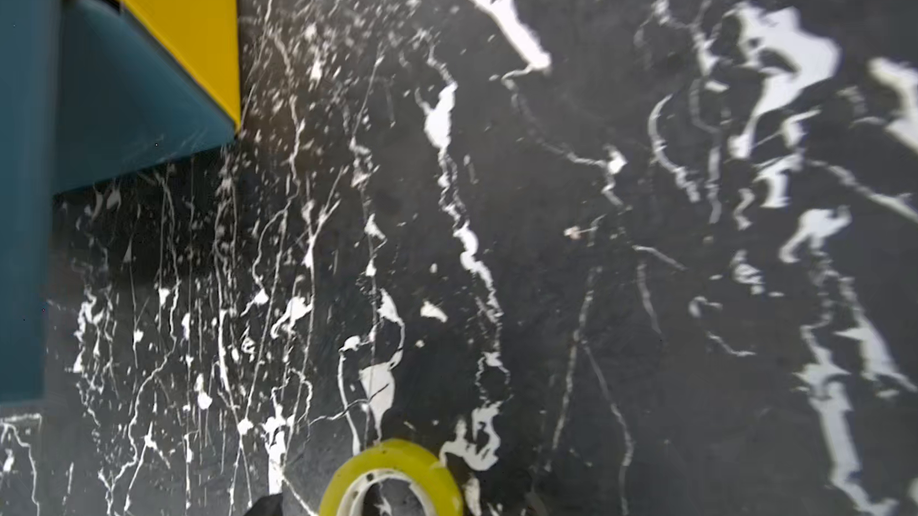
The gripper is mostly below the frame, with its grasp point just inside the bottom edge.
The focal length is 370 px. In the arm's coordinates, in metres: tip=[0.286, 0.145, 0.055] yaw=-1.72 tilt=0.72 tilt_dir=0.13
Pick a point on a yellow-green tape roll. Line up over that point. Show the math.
Yellow-green tape roll: at (388, 453)
Going straight down, the gripper lands at: (426, 488)
Error right in the picture ~ -0.014 m
Error up in the picture ~ 0.009 m
Picture right, in the arm's axes = (cos(yaw), sin(yaw)) = (cos(-1.72), sin(-1.72)) = (-0.149, -0.989)
Picture up, in the arm's axes = (-sin(yaw), cos(yaw)) = (0.989, -0.149)
Move = error right * picture right + error up * picture up = -0.014 * (-0.149, -0.989) + 0.009 * (0.989, -0.149) = (0.011, 0.013) m
New position = tip + move = (0.286, 0.145) + (0.011, 0.013) = (0.297, 0.158) m
Length of the move = sqrt(0.011**2 + 0.013**2) = 0.017 m
Lined up before moving (within 0.02 m)? 0.017 < 0.02, so yes
